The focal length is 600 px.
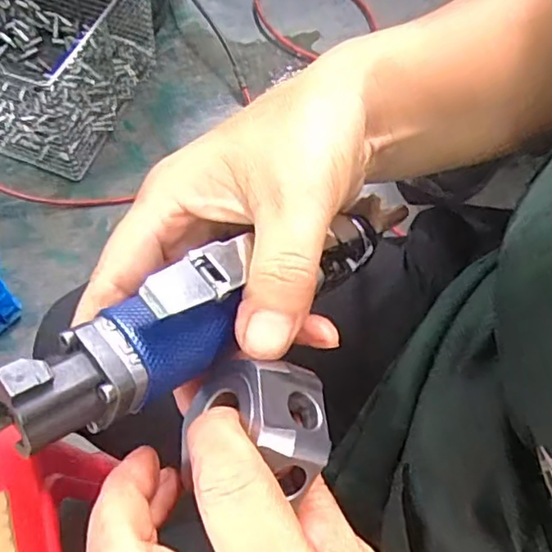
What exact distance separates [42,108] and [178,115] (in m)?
0.230

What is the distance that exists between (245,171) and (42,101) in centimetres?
93.7

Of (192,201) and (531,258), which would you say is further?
(531,258)

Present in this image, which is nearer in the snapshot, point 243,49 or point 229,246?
point 229,246

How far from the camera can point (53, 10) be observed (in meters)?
1.093

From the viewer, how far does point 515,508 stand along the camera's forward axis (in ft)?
0.945

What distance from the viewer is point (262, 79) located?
43.12 inches

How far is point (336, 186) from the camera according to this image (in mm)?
192

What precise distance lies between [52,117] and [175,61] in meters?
0.254

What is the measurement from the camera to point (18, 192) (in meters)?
0.912

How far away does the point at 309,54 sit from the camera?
1.139 metres

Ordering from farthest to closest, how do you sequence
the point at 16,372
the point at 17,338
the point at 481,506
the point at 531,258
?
1. the point at 17,338
2. the point at 481,506
3. the point at 531,258
4. the point at 16,372

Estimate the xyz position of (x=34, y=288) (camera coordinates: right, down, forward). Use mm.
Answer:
(-363, 19, 874)

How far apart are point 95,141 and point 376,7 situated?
2.209 feet

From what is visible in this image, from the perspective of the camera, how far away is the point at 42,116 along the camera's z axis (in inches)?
39.70

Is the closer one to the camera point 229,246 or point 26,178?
point 229,246

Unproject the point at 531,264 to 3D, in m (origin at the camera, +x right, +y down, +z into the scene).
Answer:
(0.096, -0.004, 0.232)

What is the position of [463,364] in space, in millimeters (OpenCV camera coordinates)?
(106, 50, 343)

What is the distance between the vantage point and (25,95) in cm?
99.9

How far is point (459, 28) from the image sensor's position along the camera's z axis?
0.848 feet

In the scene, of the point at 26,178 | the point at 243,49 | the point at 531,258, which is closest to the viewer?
the point at 531,258

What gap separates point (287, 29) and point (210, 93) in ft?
0.693

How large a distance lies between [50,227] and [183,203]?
0.787 meters
